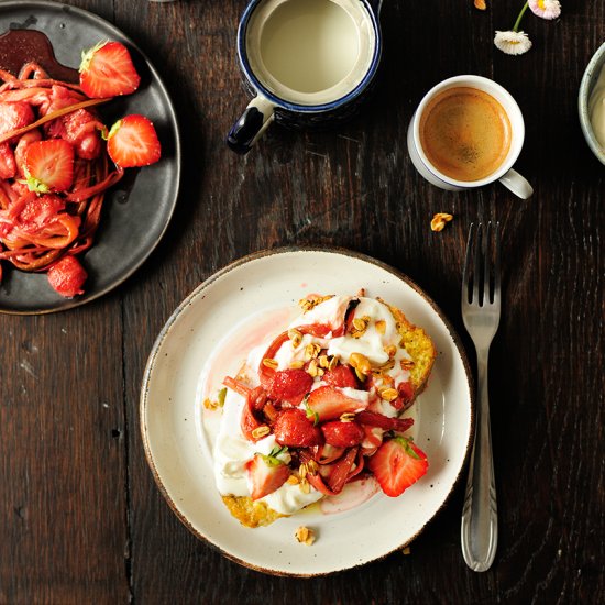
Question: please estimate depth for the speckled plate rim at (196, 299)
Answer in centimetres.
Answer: 61.7 centimetres

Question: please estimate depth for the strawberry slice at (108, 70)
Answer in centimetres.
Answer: 62.0 centimetres

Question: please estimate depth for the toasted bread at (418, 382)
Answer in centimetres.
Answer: 60.5 centimetres

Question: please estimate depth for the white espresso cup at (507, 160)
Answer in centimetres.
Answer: 61.4 centimetres

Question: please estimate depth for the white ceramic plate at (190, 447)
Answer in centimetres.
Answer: 63.1 centimetres

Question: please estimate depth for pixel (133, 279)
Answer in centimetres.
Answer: 64.3 centimetres

